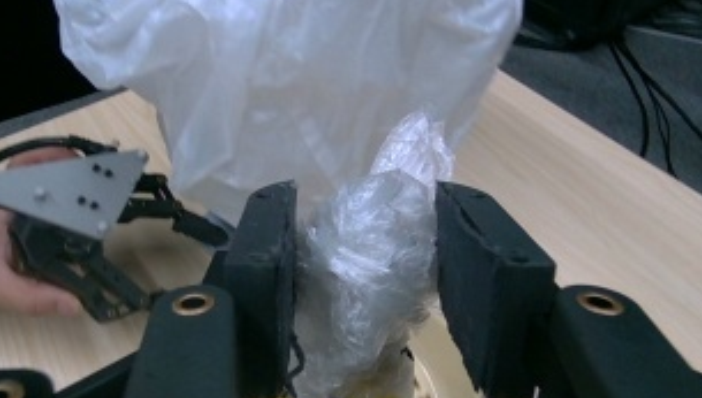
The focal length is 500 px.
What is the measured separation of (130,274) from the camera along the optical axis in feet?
1.253

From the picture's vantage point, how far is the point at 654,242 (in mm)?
427

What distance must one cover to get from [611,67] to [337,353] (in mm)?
1819

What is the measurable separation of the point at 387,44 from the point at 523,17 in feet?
5.660

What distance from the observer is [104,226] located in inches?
10.34

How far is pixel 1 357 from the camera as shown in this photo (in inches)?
13.12

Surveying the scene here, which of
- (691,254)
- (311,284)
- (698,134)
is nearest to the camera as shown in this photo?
(311,284)

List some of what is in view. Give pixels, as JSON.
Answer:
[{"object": "crumpled clear wrapper", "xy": [376, 247]}]

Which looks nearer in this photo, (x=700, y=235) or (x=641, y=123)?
(x=700, y=235)

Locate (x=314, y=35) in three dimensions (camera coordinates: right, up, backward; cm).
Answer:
(-1.7, 7.2, -21.9)

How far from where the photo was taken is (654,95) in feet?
5.116

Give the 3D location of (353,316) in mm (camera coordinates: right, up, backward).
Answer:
(0, -22, -94)

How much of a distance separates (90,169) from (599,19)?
5.614 feet

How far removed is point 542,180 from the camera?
46.7cm

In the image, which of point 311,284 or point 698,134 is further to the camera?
point 698,134

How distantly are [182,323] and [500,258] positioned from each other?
1.80 inches

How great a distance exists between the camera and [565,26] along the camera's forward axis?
167.8cm

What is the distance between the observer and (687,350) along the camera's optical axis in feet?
1.202
